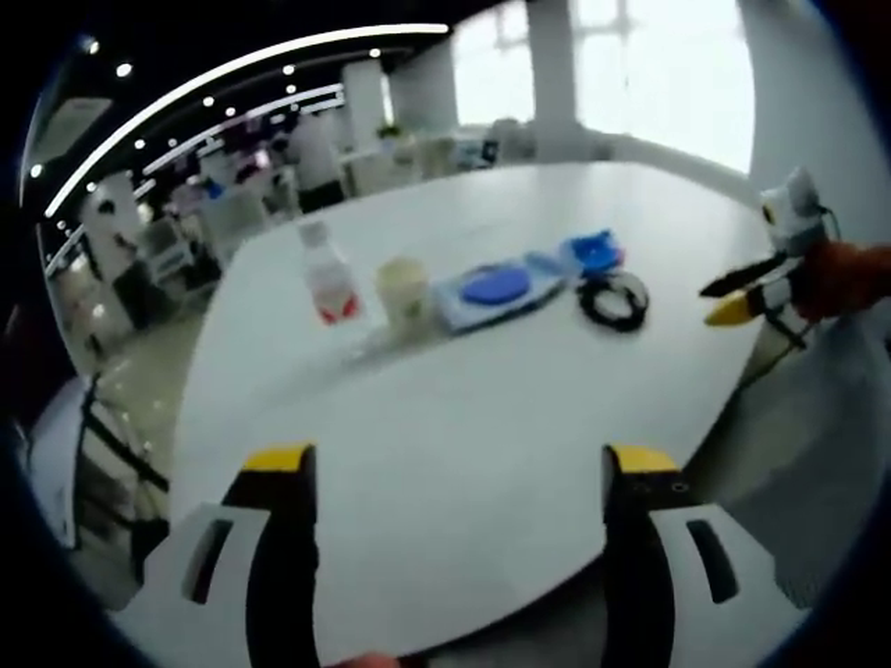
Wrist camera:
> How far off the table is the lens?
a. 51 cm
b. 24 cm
b
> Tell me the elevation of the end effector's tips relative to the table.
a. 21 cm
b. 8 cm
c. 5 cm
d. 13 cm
d
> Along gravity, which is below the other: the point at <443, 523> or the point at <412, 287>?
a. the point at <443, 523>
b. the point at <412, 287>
a
